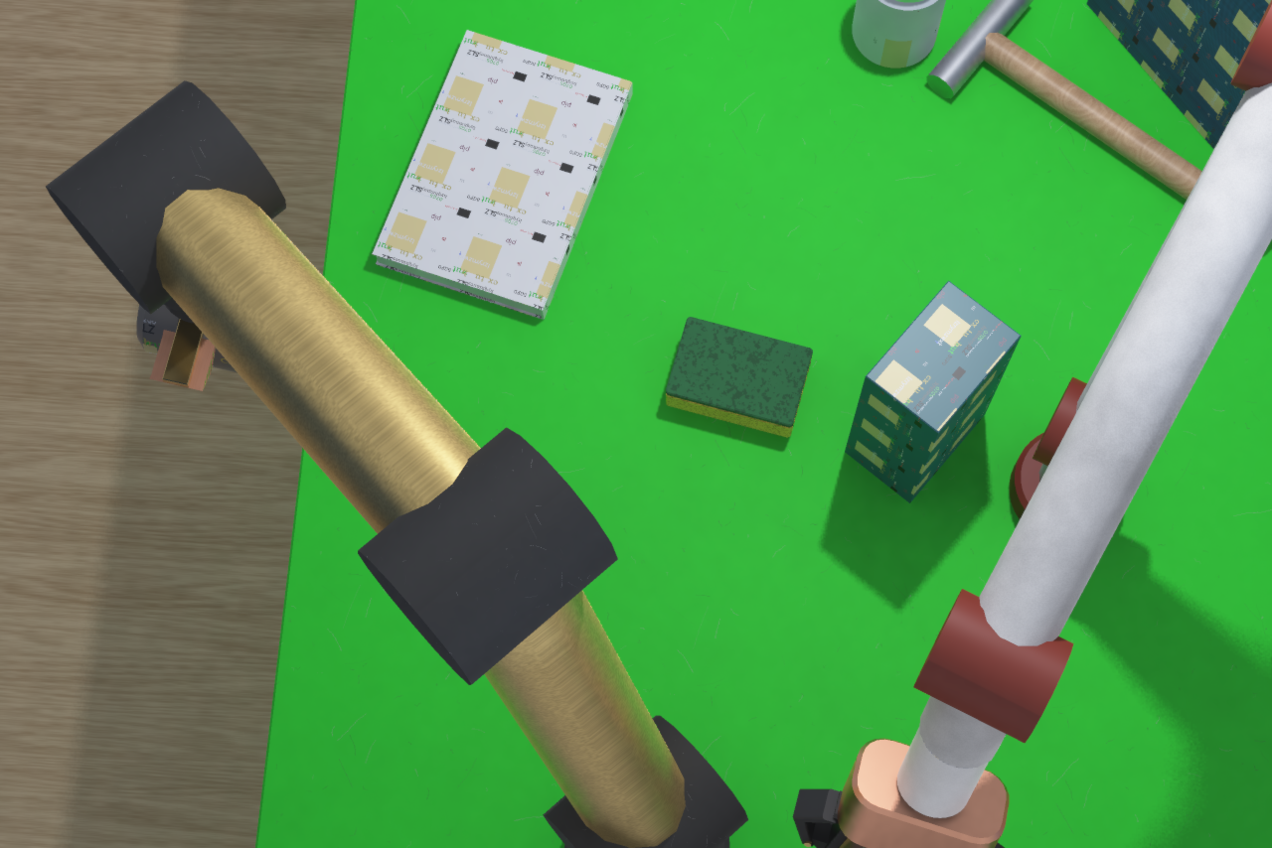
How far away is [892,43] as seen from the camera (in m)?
1.694

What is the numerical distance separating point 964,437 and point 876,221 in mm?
192

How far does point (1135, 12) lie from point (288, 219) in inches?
44.53

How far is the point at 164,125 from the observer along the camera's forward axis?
1.162m

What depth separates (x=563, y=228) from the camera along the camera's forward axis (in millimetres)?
1675

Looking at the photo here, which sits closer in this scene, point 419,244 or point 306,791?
point 306,791

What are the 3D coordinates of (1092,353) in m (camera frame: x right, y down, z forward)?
(0.355, -0.054, 1.661)

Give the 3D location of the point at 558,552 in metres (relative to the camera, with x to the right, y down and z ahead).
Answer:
(-0.038, 0.063, 1.048)

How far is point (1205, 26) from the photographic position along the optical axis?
1612 mm

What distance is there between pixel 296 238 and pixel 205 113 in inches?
52.31

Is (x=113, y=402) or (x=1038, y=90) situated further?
(x=113, y=402)

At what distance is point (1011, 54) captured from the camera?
1.713 m

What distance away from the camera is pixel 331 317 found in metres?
1.118

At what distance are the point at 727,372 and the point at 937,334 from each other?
203 mm

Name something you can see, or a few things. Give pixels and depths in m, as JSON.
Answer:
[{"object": "hammer", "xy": [1054, 93], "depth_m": 1.705}, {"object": "sponge", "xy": [738, 376], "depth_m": 1.625}]

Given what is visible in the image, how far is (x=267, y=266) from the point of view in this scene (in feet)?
3.711

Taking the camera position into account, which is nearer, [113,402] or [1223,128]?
[1223,128]

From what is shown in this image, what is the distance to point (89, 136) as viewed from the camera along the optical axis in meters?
2.523
